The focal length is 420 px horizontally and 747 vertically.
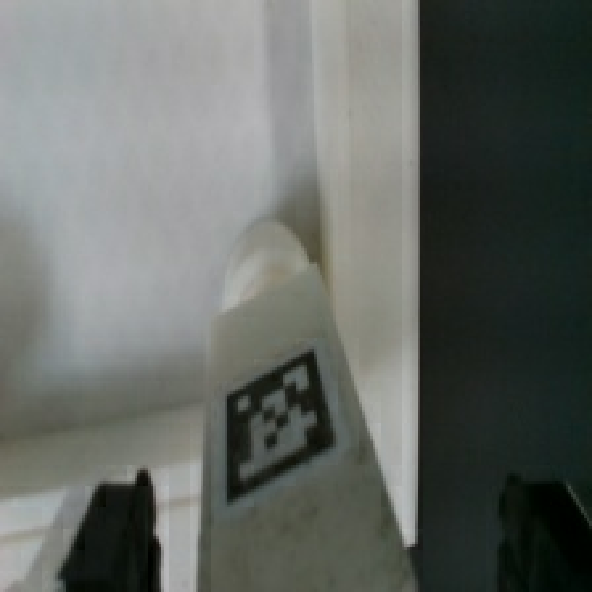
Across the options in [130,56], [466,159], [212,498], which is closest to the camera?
[212,498]

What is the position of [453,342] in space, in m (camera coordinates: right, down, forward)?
(0.060, 0.011, 0.164)

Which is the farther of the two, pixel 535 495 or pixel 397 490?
pixel 397 490

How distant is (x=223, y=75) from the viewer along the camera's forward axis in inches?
5.44

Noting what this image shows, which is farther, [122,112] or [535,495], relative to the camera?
[122,112]

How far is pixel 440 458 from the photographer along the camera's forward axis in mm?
171

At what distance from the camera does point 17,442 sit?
14.6 centimetres

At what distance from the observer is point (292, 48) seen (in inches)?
5.50

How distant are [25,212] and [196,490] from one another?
0.076 metres

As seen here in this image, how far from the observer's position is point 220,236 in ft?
0.477

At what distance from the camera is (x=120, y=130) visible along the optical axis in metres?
0.137

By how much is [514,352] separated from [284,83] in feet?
0.360

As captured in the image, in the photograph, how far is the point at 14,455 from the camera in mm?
141

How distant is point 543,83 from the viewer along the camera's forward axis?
0.508ft

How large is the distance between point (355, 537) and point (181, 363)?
101 mm

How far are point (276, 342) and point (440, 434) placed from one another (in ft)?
0.325

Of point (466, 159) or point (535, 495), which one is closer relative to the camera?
point (535, 495)

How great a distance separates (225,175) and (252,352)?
2.23 inches

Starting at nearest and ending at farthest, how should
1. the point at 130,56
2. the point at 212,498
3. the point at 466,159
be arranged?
1. the point at 212,498
2. the point at 130,56
3. the point at 466,159

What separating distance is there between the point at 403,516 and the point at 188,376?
8.0cm

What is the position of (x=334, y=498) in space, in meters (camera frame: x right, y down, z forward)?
(0.006, 0.019, 0.068)

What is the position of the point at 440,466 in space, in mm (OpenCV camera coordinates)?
(57, 40, 172)

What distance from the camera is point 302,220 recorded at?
0.148 m
